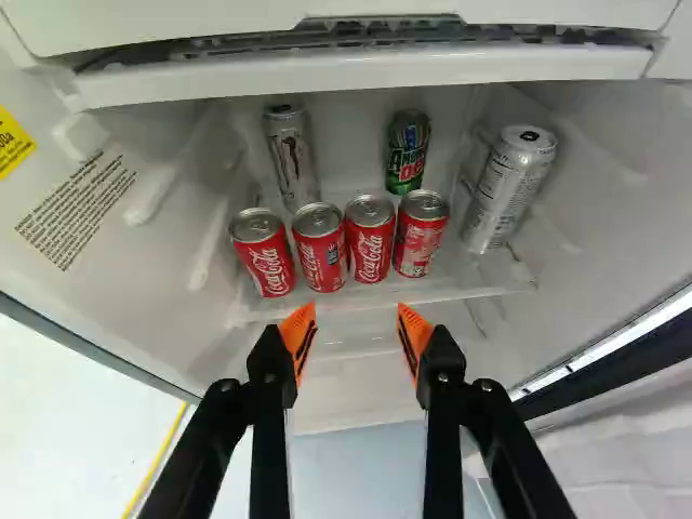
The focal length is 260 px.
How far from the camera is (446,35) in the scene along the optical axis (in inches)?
5.57

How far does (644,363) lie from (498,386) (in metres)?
0.22

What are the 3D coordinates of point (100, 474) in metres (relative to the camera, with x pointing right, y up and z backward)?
(-0.537, -0.426, -0.515)

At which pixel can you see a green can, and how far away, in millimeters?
(408,154), 397 millimeters

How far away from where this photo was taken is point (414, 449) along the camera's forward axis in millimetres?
546

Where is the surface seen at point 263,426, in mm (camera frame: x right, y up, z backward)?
(-37, -62, -102)

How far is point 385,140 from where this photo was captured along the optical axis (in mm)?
426

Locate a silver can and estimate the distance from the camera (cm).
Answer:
(292, 162), 36.0 cm

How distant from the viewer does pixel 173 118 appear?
24.0 cm

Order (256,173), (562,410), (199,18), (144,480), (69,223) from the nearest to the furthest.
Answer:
(199,18) → (69,223) → (562,410) → (256,173) → (144,480)

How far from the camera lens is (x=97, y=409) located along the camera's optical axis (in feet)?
1.96

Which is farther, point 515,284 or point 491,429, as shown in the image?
point 515,284

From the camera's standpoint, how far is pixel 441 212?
0.917ft

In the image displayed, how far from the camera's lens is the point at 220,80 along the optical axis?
0.14 m

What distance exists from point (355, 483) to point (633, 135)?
2.156ft

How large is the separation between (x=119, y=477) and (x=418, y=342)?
748 mm

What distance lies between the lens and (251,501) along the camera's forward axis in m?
0.08

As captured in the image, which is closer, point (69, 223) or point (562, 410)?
point (69, 223)

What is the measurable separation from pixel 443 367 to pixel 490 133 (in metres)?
0.40
